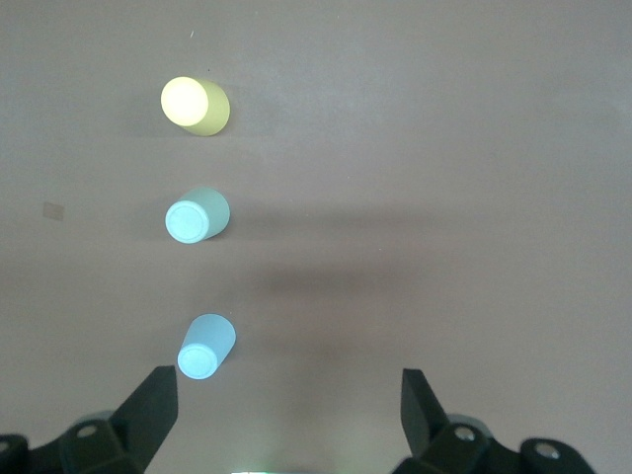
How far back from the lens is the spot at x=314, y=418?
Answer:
In camera coordinates, the spot at x=314, y=418 has a depth of 65.7 cm.
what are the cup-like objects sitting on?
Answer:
A plain grey surface
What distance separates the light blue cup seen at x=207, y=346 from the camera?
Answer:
Looking through the camera, the light blue cup seen at x=207, y=346 is about 53.5 cm away.
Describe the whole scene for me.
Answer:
A plain grey surface is seen from above, with three smooth cup-like cylinders in a rough column left of center. One is pale yellow and the other two are light blue. Two black gripper fingers reach in from the bottom edge, and soft shadows fall across the surface.
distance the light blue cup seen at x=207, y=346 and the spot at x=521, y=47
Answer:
The straight-line distance between the light blue cup seen at x=207, y=346 and the spot at x=521, y=47 is 60.4 cm.
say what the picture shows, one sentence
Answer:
A wrist camera view of a black gripper above a grey surface holding one pale yellow and two light blue cup-like objects.
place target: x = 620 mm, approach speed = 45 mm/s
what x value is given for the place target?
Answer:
The place target's x value is 620 mm.
